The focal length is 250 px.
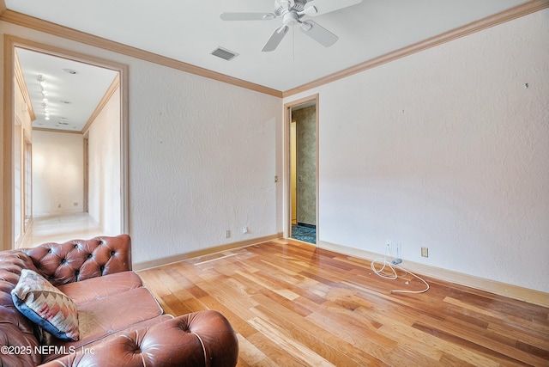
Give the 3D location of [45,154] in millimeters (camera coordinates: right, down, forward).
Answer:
(-7334, -932, 8031)

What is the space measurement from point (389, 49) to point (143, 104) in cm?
319

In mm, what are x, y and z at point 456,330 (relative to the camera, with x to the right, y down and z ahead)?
(1408, 1133, 1941)

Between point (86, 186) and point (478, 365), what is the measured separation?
10.6 meters

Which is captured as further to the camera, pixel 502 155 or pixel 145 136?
pixel 145 136

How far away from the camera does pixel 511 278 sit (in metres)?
2.46

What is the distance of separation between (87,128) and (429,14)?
8.87 metres

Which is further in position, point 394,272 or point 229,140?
point 229,140

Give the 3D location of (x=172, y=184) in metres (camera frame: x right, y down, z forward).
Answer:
(-1.40, 0.01, 3.46)

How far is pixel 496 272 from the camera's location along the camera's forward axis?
2.55m

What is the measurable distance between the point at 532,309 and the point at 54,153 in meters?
11.3

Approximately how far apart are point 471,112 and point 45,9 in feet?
14.3

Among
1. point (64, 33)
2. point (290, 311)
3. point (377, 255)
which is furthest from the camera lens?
point (377, 255)

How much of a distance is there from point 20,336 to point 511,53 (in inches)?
158

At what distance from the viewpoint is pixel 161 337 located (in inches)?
33.6

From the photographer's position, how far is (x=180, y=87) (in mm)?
3521

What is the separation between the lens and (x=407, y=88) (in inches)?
125

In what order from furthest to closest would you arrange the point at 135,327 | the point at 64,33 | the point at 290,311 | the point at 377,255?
the point at 377,255 → the point at 64,33 → the point at 290,311 → the point at 135,327

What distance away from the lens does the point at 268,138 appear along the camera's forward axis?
462 cm

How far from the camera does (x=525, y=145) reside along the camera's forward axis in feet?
7.84

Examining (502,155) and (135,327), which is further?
(502,155)

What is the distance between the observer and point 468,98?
2699 mm

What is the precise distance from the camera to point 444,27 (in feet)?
8.87
